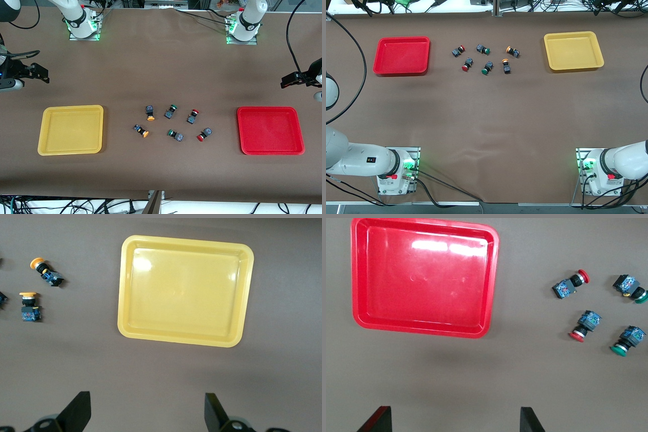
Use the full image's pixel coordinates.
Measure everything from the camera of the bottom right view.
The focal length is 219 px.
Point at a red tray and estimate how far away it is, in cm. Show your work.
Pixel: (423, 273)
Opposite edges: (351, 268), (494, 284)
Span in pixels = √((494 - 351)² + (284 - 268)²) = 144 px
Physical span ≈ 33.1 cm
Distance from the camera = focal length × physical span / span in pixels = 219 × 33.1 / 144 = 50.3 cm
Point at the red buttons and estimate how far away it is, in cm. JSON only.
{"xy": [571, 285], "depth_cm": 51.4}
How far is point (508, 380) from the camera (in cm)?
59.8
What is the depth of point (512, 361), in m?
0.585
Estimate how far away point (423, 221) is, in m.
0.476
